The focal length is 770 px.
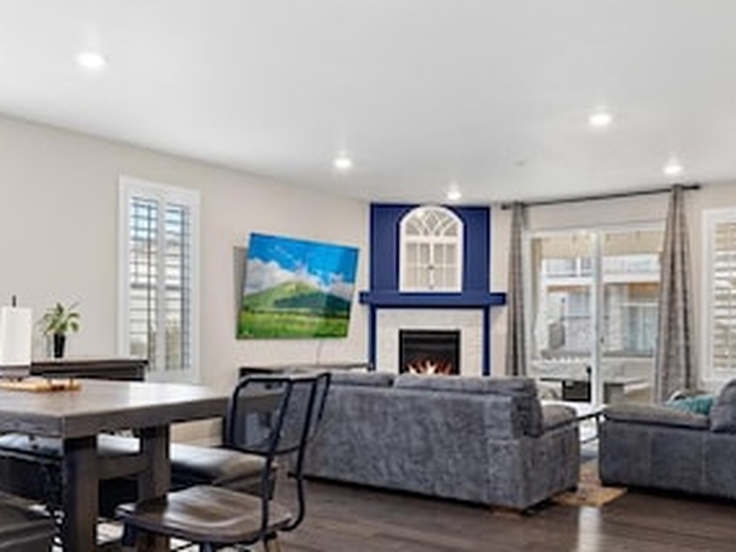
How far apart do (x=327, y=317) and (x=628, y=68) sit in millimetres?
4781

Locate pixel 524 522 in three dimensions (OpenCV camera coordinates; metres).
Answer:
(0.91, 1.46, 4.53)

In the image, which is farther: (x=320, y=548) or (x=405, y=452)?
(x=405, y=452)

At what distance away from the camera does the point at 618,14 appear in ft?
12.9

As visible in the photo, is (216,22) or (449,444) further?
(449,444)

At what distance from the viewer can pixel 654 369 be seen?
8692 mm

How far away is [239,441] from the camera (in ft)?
7.45

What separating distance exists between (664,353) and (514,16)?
552 cm

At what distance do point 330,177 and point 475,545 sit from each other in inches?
187

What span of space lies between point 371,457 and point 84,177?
3.15 meters

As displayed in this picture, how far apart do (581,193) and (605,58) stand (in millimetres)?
4597

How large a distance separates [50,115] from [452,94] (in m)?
2.85

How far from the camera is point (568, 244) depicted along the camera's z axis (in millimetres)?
9550

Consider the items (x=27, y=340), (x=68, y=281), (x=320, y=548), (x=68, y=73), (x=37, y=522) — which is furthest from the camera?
(x=68, y=281)

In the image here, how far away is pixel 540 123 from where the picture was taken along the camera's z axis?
5972 millimetres

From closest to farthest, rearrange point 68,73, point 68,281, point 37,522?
point 37,522 → point 68,73 → point 68,281

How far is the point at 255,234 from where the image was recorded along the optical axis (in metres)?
7.54

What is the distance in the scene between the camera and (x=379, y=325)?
31.7 ft

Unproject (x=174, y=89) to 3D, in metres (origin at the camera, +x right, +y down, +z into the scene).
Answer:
(-1.26, -1.19, 4.93)

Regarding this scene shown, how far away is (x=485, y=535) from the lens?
422cm

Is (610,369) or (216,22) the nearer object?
(216,22)

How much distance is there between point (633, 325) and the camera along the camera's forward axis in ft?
29.8

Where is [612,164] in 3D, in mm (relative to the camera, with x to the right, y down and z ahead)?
(2241, -1012, 7474)
